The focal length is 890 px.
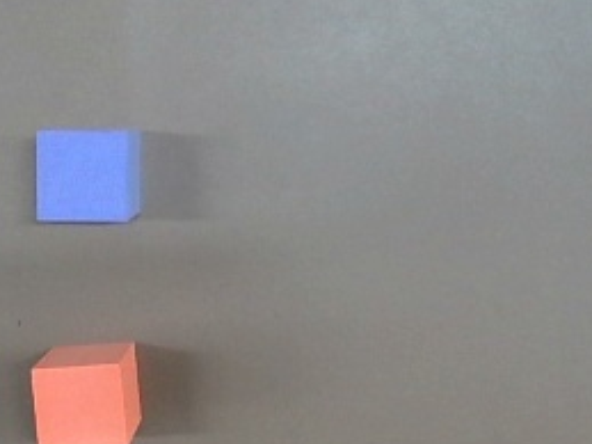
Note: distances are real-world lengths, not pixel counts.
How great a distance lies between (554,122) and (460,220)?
97 mm

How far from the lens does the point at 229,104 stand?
0.636m

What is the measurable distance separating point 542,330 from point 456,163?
14.0 cm

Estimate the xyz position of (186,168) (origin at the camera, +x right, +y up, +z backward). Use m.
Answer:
(-0.080, 0.039, -0.642)

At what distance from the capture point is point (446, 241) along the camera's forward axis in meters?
0.650

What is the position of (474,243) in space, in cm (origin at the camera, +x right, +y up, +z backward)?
(12.9, -1.6, -65.0)

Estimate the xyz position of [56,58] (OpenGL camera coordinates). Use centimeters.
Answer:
(-17.3, 11.8, -63.0)

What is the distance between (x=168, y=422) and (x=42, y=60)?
11.15 inches

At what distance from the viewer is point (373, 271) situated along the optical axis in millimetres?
652

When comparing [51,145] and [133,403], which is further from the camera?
[133,403]

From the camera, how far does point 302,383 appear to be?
66.3 centimetres

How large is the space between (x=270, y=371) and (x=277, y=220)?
0.372 ft

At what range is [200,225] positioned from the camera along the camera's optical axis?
64.7cm

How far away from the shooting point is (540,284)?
2.147 ft

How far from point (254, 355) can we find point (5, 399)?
0.192 metres

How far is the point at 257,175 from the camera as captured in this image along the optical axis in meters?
0.643

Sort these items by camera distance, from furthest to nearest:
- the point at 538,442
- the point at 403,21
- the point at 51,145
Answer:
the point at 538,442
the point at 403,21
the point at 51,145

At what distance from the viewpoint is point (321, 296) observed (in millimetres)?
655

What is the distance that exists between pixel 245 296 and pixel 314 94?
15.5cm

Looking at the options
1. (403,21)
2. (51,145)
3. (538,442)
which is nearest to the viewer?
(51,145)

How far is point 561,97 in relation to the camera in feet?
2.090

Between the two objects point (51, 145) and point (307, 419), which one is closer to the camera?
point (51, 145)
